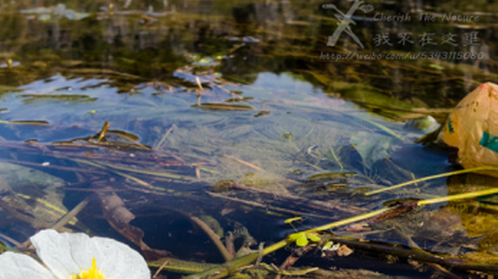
Q: What does the flower petal at <88, 250> measure lengthwise?
A: 0.9 inches
